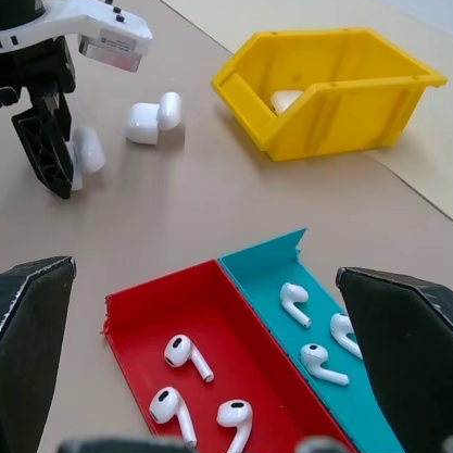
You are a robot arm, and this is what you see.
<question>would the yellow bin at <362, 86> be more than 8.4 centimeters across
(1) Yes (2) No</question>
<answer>1</answer>
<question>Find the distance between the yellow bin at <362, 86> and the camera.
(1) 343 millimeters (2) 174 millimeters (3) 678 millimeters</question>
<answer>1</answer>
